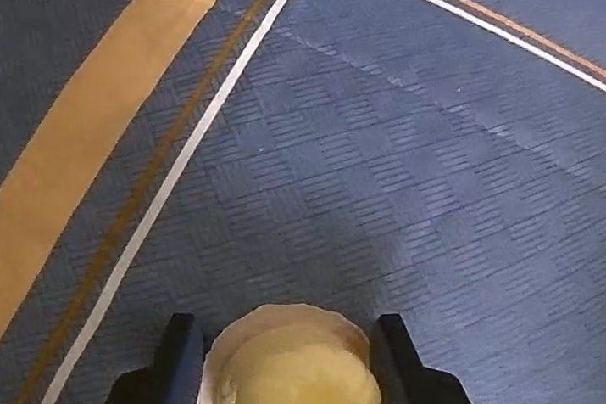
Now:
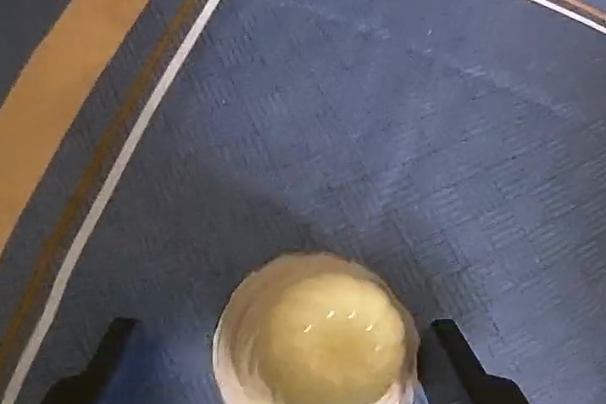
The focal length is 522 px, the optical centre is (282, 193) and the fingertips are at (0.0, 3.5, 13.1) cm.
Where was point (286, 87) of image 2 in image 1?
[323, 137]
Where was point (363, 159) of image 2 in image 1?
[395, 211]
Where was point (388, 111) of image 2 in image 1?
[420, 166]
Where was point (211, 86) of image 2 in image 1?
[249, 132]
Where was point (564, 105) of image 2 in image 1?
[580, 167]
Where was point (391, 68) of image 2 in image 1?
[423, 123]
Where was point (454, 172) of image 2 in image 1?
[479, 228]
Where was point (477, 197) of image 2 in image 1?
[499, 252]
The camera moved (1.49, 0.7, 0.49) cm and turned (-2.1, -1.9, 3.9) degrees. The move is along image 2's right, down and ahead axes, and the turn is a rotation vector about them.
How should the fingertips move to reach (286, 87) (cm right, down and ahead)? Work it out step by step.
In image 1: (323, 137)
Lens distortion: small
With the camera's turn undone = (323, 137) rotated by (2.1, 1.9, -3.9) degrees = (336, 114)
Shift in x = 336 - 286 = 50 px
Pixels from centre = 336 - 282 = 54 px
Depth = (focal length * move right - pixels from centre * move ahead) / shift = (522 * 1.49 - 54 * 0.49) / 50 = (777.78 - 26.46) / 50 = 751.32 / 50 = 15.0 cm
Right of the camera = (x - centre x) * depth / focal length = (286 - 282) * 15.0 / 522 = 0.1 cm
Down from the camera = (y - centre y) * depth / focal length = (87 - 193) * 15.0 / 522 = -3.0 cm
Offset = (right, down, depth) - fingertips = (0.1, -3.0, 15.0) - (0.0, 3.5, 13.1) = (0.1, -6.5, 1.9) cm
Between the fingers? no
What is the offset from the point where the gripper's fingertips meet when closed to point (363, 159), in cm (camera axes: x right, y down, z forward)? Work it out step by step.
In image 1: (395, 211)
Lens distortion: small
With the camera's turn undone = (395, 211) rotated by (2.1, 1.9, -3.9) degrees = (414, 184)
Shift in x = 414 - 363 = 51 px
Pixels from centre = 414 - 282 = 132 px
Depth = (focal length * move right - pixels from centre * move ahead) / shift = (522 * 1.49 - 132 * 0.49) / 51 = (777.78 - 64.68) / 51 = 713.1 / 51 = 14.0 cm
Right of the camera = (x - centre x) * depth / focal length = (363 - 282) * 14.0 / 522 = 2.2 cm
Down from the camera = (y - centre y) * depth / focal length = (159 - 193) * 14.0 / 522 = -0.9 cm
Offset = (right, down, depth) - fingertips = (2.2, -0.9, 14.0) - (0.0, 3.5, 13.1) = (2.2, -4.4, 0.9) cm
Between the fingers? no
